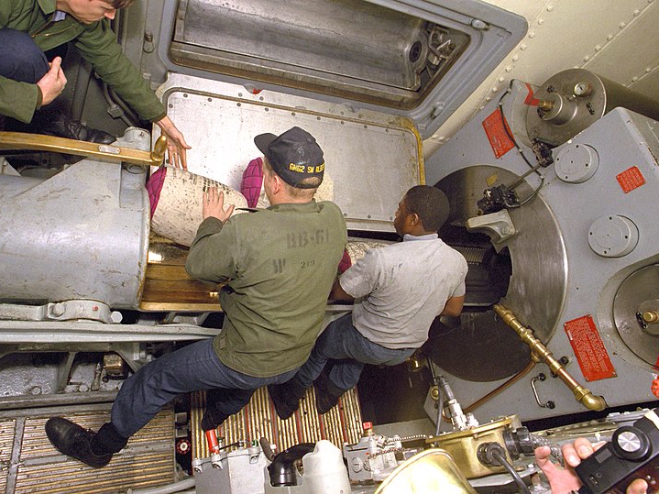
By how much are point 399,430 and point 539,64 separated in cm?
236

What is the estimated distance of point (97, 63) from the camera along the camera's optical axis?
1779mm

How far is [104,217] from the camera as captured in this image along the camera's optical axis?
1.51 m

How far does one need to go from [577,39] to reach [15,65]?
2.46m

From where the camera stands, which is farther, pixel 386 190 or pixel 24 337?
pixel 386 190

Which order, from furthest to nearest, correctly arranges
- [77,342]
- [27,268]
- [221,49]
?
[221,49] > [77,342] > [27,268]

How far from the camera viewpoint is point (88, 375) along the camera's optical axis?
2.26m

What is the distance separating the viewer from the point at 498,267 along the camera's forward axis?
8.62ft

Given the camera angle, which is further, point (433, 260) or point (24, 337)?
point (433, 260)

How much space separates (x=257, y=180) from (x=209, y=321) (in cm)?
76

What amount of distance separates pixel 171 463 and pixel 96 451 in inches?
15.1

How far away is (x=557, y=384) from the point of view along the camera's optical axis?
203 cm

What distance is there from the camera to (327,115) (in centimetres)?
256

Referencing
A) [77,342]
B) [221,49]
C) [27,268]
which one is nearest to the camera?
[27,268]

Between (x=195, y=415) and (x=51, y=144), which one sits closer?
(x=51, y=144)

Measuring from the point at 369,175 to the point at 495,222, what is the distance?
756 millimetres

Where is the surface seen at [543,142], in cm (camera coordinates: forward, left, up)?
(220, -108, 53)

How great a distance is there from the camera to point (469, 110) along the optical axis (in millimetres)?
2667

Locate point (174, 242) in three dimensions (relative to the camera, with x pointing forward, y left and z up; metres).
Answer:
(1.86, 0.65, 0.02)

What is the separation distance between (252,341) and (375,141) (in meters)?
1.50

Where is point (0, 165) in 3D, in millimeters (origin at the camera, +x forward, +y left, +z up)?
(1587, 1163, 289)

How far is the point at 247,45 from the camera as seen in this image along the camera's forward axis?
2.32 m

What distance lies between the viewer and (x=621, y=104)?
2179 millimetres
